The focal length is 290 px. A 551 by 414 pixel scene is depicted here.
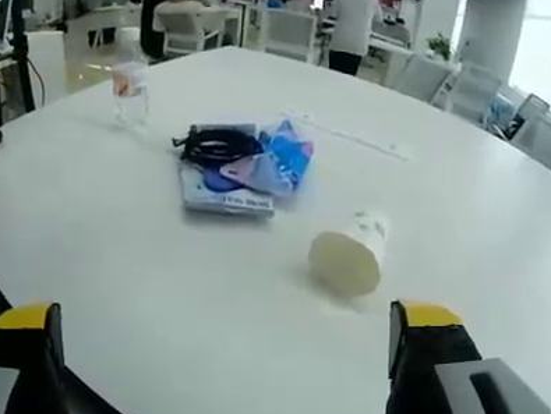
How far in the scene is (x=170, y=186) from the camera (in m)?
0.364

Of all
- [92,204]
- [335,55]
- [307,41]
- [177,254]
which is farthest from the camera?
[335,55]

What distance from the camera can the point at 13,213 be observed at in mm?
257

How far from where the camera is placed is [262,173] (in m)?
0.359

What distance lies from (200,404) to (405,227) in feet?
1.096

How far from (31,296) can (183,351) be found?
0.509ft

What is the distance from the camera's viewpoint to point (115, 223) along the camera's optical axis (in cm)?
29.5

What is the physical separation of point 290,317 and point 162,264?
133 mm

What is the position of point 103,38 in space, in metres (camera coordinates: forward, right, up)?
(3.884, -2.908, 2.954)

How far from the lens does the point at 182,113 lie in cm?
53.5

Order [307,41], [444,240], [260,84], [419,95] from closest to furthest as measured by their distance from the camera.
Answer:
[444,240], [260,84], [419,95], [307,41]

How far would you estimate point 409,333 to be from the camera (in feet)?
0.296

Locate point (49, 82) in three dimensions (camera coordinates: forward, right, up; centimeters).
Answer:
(149.5, -157.5, 86.9)

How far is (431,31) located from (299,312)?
19.375 ft

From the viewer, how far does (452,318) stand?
92 millimetres

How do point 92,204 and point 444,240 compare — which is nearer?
point 92,204

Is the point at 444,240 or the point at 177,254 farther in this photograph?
the point at 444,240

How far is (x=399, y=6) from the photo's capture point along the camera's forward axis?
457.5cm

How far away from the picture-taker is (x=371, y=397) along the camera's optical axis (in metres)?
0.204

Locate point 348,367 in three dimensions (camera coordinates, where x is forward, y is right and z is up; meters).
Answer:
(0.226, 0.068, -0.140)

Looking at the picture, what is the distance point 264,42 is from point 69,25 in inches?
178.73

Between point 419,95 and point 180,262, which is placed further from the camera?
point 419,95

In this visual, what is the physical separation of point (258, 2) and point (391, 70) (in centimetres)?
180.0
